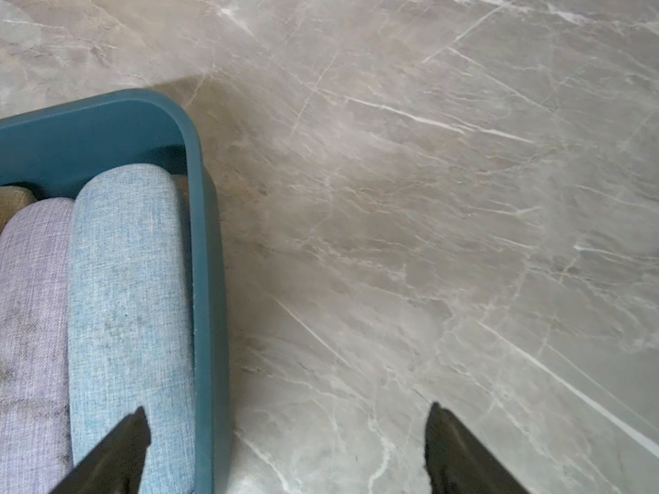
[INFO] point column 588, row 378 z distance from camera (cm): 21.3
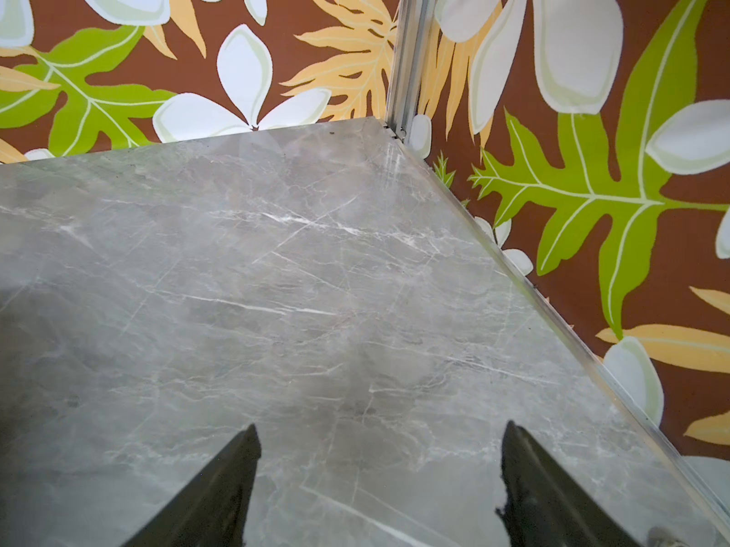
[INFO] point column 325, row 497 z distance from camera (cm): 18.6
